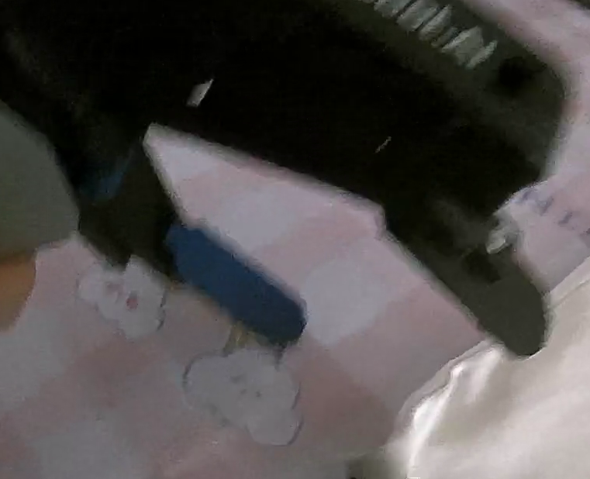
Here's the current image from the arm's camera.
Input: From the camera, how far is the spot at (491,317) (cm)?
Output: about 10.7 centimeters
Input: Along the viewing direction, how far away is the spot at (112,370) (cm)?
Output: about 18.6 centimeters
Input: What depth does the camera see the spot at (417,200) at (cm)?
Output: about 9.2 centimeters
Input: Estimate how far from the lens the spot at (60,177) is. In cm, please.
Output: about 10.1 centimeters
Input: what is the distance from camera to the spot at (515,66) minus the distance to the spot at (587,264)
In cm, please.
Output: about -15.9 centimeters
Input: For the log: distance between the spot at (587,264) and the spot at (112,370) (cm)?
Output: about 19.7 centimeters
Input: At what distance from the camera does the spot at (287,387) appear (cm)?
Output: about 18.4 centimeters
